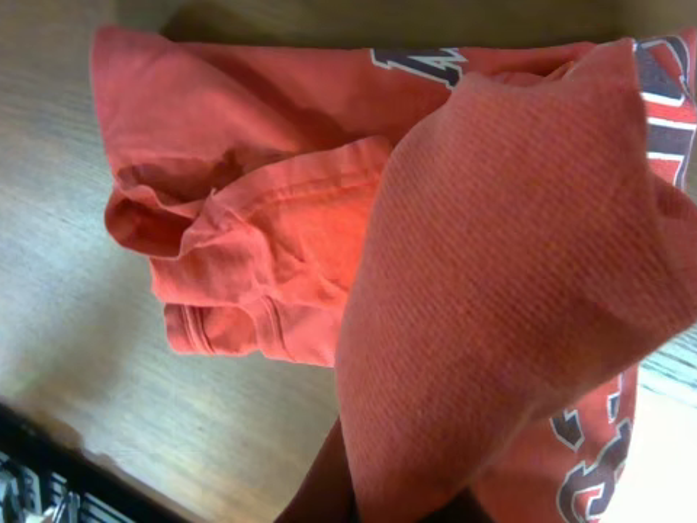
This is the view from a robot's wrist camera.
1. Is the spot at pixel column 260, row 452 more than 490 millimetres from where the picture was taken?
no
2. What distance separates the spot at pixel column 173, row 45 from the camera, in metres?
0.258 metres
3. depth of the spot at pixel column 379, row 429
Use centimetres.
7.4 centimetres
